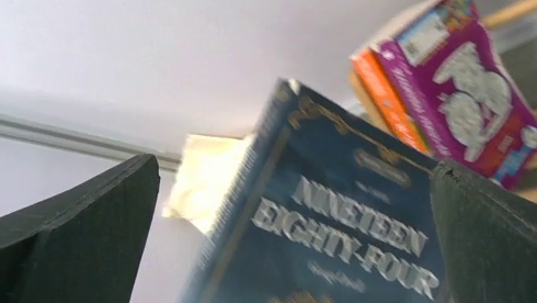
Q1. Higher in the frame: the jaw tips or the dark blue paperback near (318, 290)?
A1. the jaw tips

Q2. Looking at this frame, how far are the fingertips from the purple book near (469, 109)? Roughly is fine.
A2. about 35 cm

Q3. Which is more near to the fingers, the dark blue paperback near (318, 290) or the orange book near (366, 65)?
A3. the dark blue paperback

